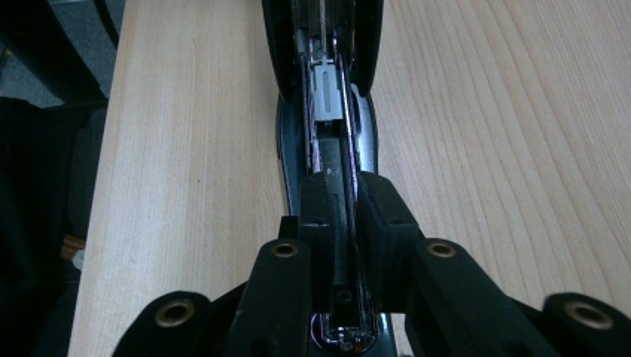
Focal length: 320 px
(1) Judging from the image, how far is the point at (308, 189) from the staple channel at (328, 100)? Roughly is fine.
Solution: 5 centimetres
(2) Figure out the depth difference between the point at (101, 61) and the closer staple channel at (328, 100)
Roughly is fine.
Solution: 87 centimetres
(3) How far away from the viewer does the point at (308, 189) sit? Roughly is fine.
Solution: 9 centimetres
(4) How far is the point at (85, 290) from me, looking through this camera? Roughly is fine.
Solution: 16 centimetres
